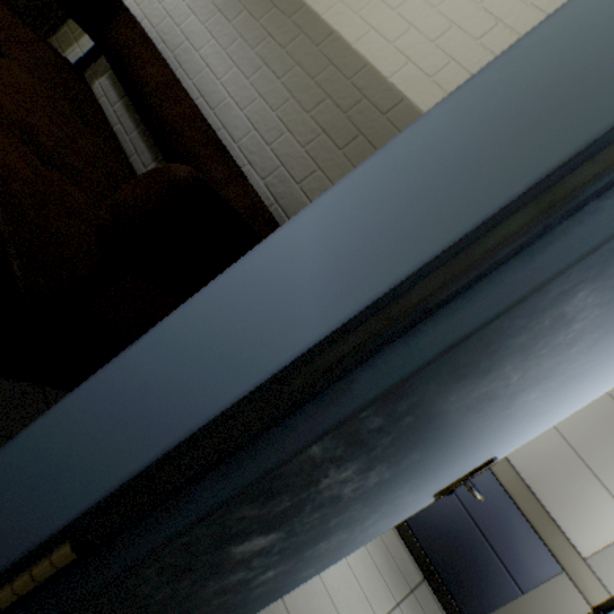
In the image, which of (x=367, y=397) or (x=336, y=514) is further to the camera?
(x=336, y=514)

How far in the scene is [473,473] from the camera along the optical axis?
60.5 inches

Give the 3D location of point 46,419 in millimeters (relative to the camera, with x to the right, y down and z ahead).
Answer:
(-459, 199, 859)

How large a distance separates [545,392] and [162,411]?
892 mm

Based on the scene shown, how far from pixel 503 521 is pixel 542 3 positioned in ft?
12.5

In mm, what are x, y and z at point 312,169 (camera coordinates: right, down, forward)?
(16, -520, 1923)

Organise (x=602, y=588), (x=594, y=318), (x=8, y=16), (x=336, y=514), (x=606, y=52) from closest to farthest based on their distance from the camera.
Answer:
1. (x=606, y=52)
2. (x=594, y=318)
3. (x=336, y=514)
4. (x=8, y=16)
5. (x=602, y=588)

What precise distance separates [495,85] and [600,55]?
130 millimetres

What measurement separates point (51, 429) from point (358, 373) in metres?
0.54

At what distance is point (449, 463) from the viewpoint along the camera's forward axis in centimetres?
132

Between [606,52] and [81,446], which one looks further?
[81,446]

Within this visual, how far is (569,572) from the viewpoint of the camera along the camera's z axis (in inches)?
154

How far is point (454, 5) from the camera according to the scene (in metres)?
1.92

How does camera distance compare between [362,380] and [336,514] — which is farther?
[336,514]

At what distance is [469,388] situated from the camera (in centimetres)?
90

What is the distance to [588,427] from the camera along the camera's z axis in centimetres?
421

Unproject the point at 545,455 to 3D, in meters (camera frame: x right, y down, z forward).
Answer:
(1.96, 1.24, 4.26)

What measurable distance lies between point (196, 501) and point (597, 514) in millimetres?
4231

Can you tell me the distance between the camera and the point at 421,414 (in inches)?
34.9

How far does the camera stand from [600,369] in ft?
4.23

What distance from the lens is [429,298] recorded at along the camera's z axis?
0.74 meters

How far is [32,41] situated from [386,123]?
5.34ft

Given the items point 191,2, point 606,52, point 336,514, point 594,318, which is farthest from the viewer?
point 191,2
